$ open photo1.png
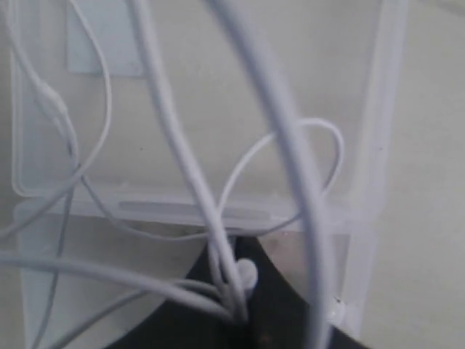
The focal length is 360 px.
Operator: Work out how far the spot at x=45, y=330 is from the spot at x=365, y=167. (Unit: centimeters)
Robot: 13.5
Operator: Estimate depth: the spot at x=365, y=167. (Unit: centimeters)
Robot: 12.0
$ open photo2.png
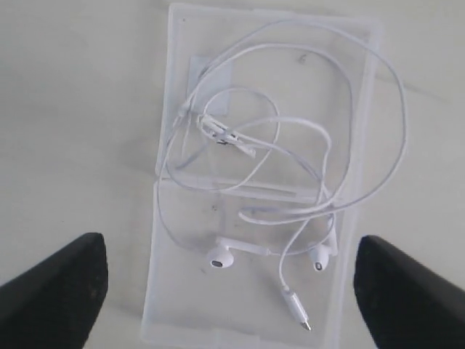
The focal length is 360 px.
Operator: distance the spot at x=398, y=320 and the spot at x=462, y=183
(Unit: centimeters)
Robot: 13.4
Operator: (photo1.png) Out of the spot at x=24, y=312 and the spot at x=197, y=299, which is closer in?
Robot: spot at x=197, y=299
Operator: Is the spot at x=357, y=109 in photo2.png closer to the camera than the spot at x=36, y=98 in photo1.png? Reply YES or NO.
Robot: NO
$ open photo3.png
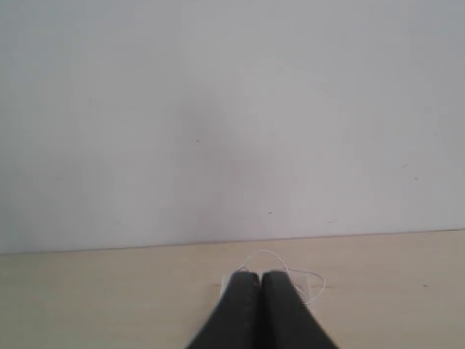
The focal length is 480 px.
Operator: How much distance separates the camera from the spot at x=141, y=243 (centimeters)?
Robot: 78.6
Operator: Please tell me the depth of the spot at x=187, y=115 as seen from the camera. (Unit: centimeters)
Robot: 69.5
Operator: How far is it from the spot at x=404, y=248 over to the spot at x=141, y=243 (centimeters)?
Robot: 40.6
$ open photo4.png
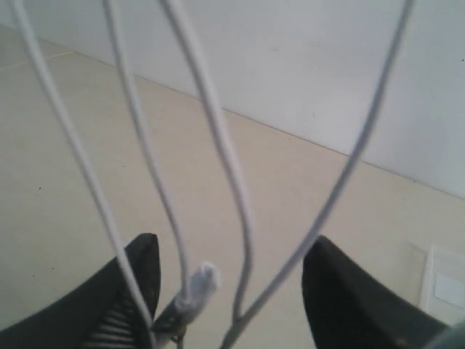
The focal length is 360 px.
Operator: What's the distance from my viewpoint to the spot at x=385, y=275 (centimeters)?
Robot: 35.6
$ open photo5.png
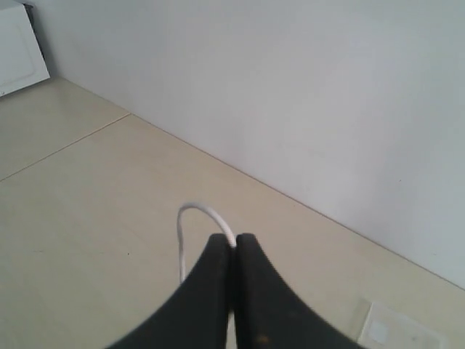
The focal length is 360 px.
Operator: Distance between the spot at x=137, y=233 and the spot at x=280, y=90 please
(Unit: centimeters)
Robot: 41.1
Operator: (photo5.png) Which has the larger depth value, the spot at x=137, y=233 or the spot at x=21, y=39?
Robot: spot at x=21, y=39
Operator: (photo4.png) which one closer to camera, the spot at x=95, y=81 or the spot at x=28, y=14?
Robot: spot at x=95, y=81
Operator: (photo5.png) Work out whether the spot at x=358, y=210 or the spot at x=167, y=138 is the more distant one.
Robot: spot at x=167, y=138
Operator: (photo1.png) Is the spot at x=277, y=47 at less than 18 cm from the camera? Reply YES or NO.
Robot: YES
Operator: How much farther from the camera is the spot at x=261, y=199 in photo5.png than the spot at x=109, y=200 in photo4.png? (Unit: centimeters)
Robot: 37.9
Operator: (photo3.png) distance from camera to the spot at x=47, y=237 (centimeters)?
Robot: 82.0
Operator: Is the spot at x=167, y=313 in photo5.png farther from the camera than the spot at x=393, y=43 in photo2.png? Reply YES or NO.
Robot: NO
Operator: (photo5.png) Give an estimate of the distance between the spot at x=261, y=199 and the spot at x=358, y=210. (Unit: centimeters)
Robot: 21.0
